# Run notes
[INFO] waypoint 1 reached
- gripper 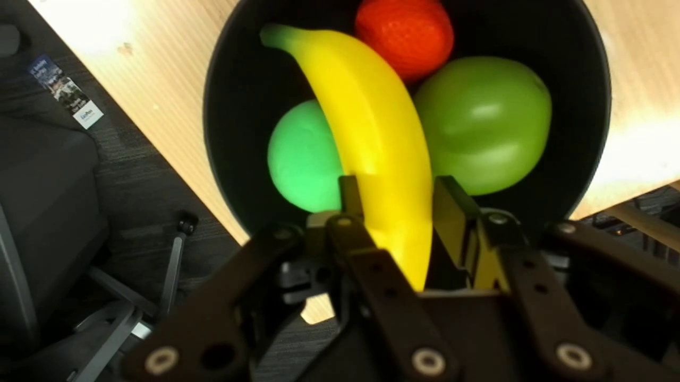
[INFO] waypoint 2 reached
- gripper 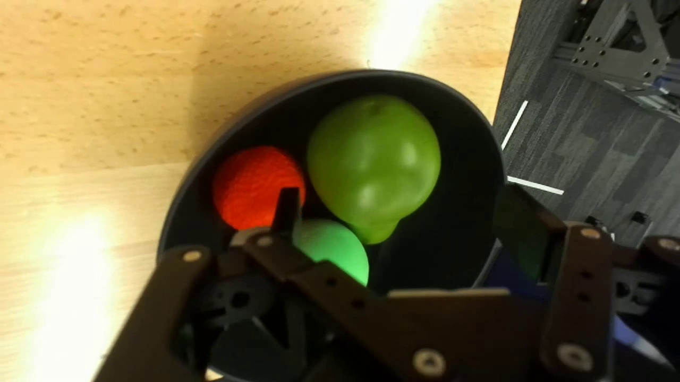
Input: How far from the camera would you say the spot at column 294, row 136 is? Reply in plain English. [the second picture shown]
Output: That's 201 millimeters.
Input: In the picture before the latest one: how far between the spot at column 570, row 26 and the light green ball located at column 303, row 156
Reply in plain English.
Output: 133 millimeters or so.
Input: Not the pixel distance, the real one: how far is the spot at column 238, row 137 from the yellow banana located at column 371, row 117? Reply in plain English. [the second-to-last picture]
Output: About 85 millimeters.
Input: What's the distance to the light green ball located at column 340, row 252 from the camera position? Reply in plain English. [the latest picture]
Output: Around 206 millimeters.
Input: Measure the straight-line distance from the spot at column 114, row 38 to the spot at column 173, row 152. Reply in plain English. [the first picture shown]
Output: About 79 millimeters.
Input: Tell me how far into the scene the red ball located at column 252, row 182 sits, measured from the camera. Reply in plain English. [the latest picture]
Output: About 182 millimeters from the camera.
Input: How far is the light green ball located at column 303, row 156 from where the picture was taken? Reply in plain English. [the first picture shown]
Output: I'd say 190 millimeters.
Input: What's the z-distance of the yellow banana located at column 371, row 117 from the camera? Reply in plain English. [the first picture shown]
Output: Depth: 157 millimeters.
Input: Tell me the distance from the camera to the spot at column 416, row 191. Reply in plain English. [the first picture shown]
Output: The camera is 163 millimeters from the spot at column 416, row 191.
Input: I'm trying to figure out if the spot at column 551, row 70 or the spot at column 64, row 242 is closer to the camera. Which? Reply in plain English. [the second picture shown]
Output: The spot at column 64, row 242.
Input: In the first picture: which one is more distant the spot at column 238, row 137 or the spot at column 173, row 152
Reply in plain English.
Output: Looks like the spot at column 173, row 152.
